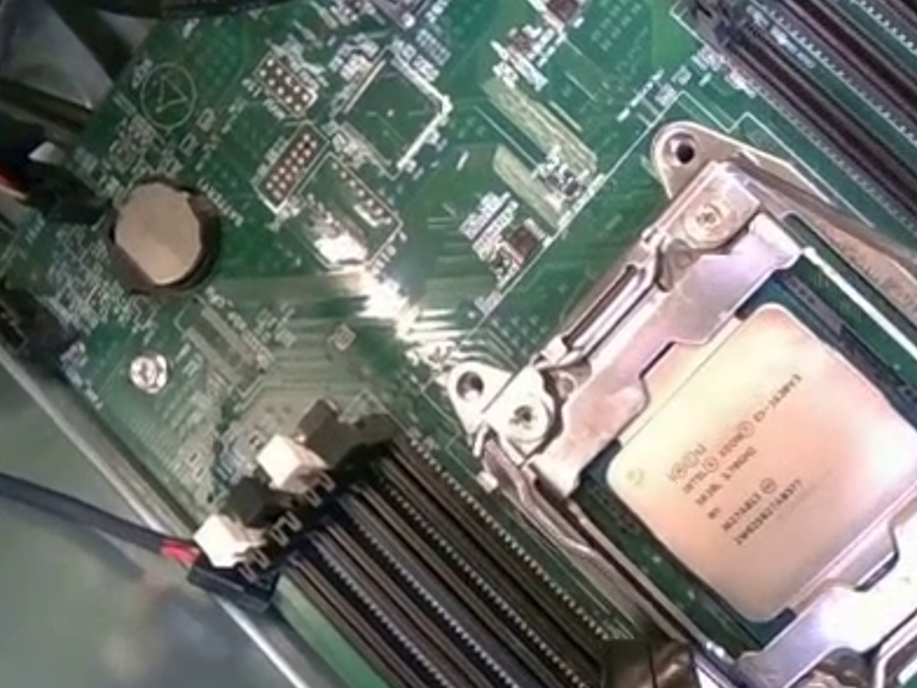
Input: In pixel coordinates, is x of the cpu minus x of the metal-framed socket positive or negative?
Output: positive
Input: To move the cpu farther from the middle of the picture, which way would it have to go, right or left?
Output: right
